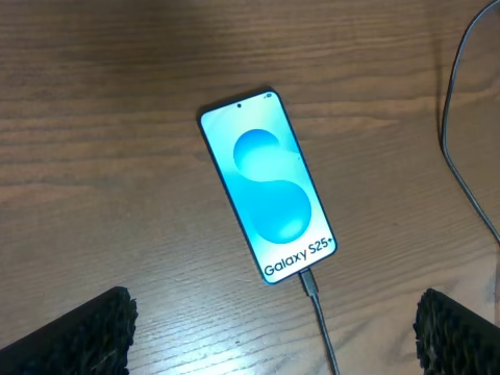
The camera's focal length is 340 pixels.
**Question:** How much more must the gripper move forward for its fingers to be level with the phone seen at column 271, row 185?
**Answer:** 19.2 centimeters

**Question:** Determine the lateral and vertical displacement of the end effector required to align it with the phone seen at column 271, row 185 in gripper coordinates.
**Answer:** 0.6 centimeters left, 5.5 centimeters down

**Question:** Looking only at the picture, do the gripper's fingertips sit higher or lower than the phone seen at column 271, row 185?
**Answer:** lower

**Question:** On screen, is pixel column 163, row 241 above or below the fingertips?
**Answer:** above

